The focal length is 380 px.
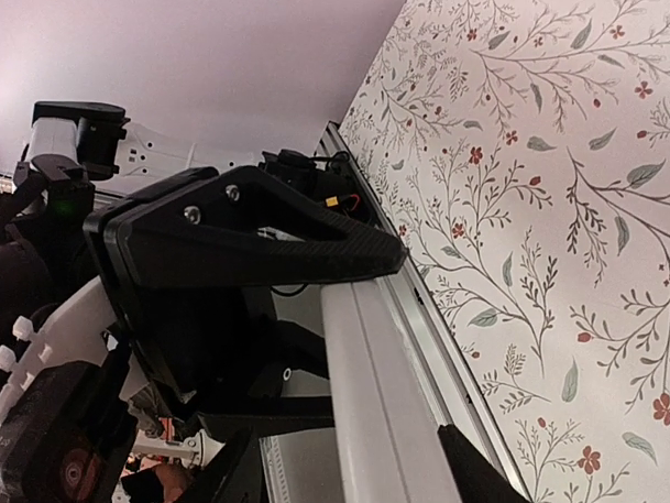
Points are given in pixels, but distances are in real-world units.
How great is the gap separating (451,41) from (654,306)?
0.38 m

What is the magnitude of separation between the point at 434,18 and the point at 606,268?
421 millimetres

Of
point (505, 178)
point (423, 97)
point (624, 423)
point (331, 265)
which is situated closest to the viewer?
point (331, 265)

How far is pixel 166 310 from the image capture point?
0.12 metres

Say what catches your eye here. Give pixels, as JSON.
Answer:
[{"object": "pale slab", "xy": [372, 430]}]

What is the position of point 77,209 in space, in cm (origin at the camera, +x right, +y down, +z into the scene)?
(-15.8, -2.6, 19.3)

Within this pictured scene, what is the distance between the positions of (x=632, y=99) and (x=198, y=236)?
292mm

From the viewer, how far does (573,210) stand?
0.24 m

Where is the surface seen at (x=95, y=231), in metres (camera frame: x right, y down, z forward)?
(-0.081, -0.007, 0.110)

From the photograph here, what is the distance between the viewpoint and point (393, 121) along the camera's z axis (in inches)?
19.70

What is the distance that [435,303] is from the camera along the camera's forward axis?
363 mm

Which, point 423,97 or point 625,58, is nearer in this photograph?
point 625,58

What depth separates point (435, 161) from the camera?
15.89 inches

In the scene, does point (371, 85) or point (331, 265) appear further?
point (371, 85)

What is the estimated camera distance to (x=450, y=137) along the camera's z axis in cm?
38.7

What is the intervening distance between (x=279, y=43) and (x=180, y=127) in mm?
245

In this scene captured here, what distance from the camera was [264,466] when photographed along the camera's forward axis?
693 millimetres

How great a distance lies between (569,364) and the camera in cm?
22.0
